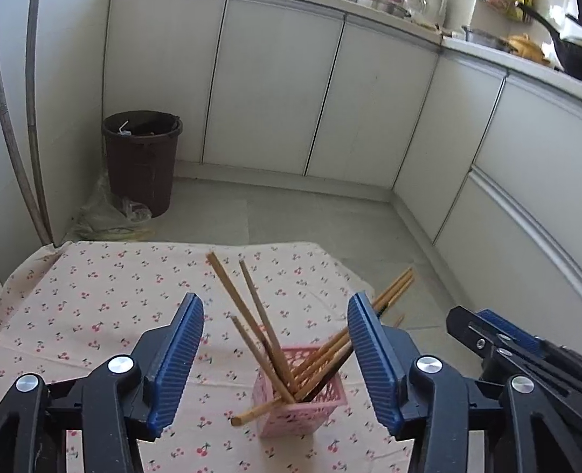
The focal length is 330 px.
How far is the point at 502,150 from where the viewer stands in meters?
0.80

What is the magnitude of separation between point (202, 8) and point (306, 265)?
34.95 inches

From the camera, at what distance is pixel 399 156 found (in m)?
1.32

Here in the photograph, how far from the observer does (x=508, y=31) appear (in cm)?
116.9

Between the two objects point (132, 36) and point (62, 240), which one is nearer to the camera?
point (62, 240)

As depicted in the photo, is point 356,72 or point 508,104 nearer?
point 508,104

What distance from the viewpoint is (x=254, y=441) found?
0.33 m

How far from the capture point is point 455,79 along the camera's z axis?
986mm

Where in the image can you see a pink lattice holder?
(302, 398)

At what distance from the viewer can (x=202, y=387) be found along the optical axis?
0.38 m

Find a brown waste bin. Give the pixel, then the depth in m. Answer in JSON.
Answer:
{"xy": [143, 164], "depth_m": 0.884}

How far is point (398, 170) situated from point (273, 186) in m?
0.54

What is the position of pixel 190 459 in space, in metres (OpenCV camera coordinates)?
(-0.107, 0.249, 0.294)

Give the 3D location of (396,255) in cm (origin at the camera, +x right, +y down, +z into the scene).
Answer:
(38.5, 7.2, 117.5)

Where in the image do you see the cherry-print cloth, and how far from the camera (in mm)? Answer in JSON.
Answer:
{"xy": [105, 299], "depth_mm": 433}

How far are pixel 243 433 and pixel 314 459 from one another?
90 mm

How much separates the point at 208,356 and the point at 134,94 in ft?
3.23

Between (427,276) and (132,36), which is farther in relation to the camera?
(427,276)

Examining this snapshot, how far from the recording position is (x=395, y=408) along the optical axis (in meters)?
0.08

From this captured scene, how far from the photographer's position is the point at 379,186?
1.41m
